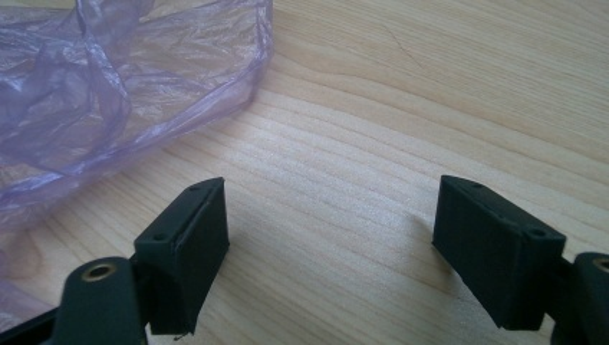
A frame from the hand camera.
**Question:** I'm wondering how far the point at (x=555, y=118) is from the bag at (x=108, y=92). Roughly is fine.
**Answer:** 8 inches.

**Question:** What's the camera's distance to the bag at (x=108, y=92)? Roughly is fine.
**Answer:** 5 inches.

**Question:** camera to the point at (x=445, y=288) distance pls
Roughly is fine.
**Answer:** 4 inches.

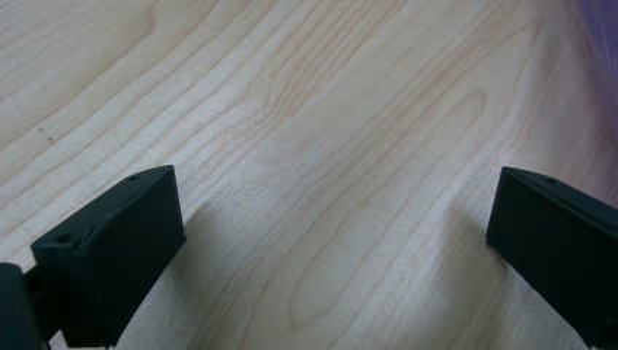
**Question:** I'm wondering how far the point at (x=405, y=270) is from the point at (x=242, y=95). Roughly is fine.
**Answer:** 3 inches.

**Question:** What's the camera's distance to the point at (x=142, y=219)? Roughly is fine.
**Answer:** 3 inches.

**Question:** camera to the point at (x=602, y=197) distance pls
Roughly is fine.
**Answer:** 4 inches.

